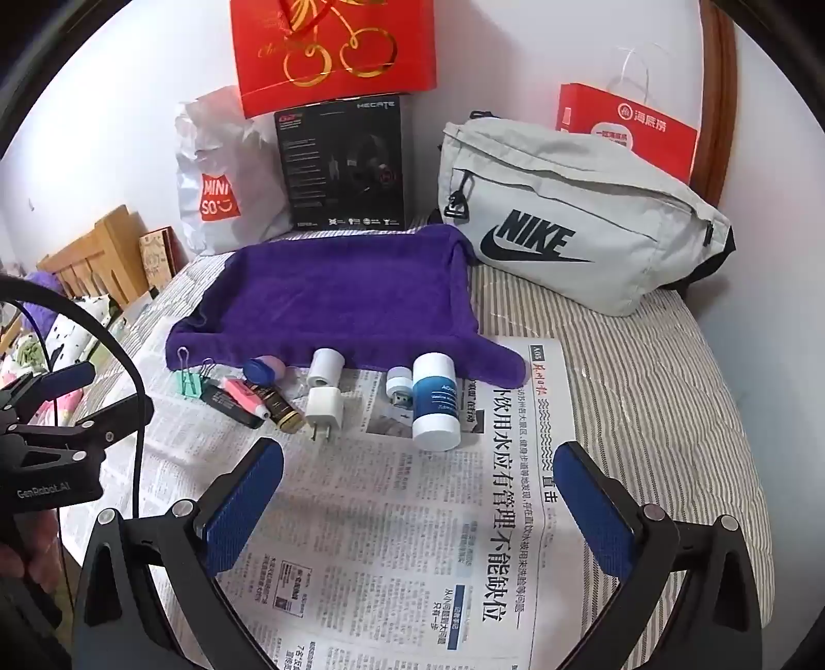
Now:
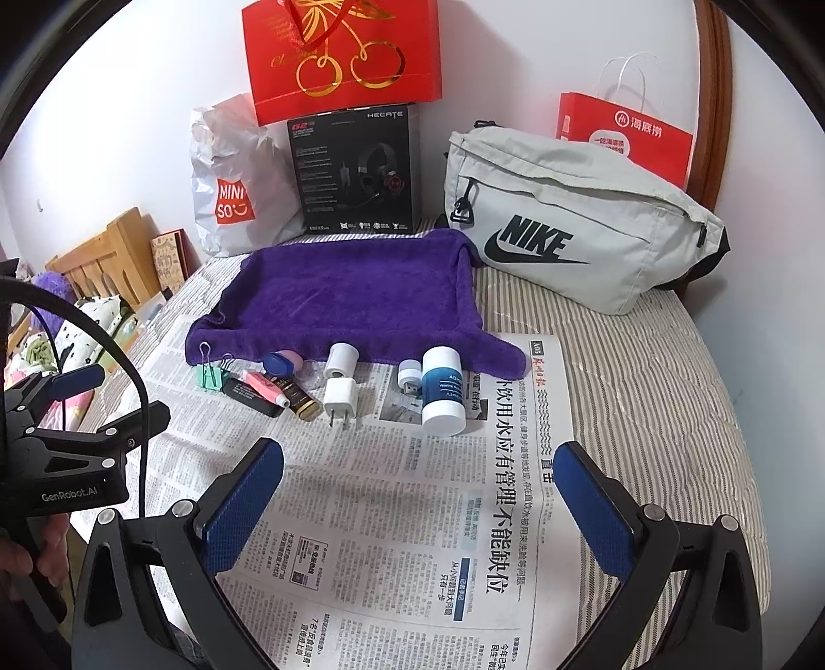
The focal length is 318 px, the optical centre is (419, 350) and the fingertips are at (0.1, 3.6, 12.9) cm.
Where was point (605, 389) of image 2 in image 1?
[609, 397]
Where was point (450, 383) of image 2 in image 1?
[443, 394]
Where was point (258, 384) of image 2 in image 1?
[237, 392]
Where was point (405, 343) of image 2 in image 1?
[394, 348]
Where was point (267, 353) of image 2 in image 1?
[247, 359]
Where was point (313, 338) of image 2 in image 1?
[296, 343]
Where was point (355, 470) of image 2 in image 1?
[339, 488]
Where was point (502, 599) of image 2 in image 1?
[500, 627]
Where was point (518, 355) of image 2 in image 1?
[517, 361]
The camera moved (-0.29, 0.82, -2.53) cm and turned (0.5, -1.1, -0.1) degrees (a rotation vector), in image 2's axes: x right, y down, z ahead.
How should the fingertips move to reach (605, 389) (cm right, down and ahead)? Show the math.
Match in image 1: (609, 397)
Lens distortion: too large to triangulate
Estimated depth: about 28.7 cm
Right of the camera: about 19.2 cm
Down from the camera: about 4.0 cm
From the fingertips = (right, down, depth) - fingertips = (19.2, 4.0, 28.7) - (0.1, 3.6, 12.9) = (19.1, 0.4, 15.8) cm
Between the fingers? no
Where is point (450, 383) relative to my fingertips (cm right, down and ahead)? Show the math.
Match in image 1: (443, 394)
Lens distortion: small
Without the rotation = (443, 394) rotated by (-0.5, 1.1, 0.1) degrees = (449, 397)
Shift in y = 397 - 383 = 14 px
Pixels from centre = 397 - 350 = 47 px
Depth = (focal length * move down - pixels from centre * move ahead) / shift = (318 * 0.82 - 47 * (-2.53)) / 14 = (260.76 - (-118.91)) / 14 = 379.67 / 14 = 27.1 cm
Right of the camera = (x - centre x) * depth / focal length = (450 - 419) * 27.1 / 318 = 2.6 cm
Down from the camera = (y - centre y) * depth / focal length = (383 - 350) * 27.1 / 318 = 2.8 cm
From the fingertips = (right, down, depth) - fingertips = (2.6, 2.8, 27.1) - (0.1, 3.6, 12.9) = (2.5, -0.8, 14.2) cm
Between the fingers? no
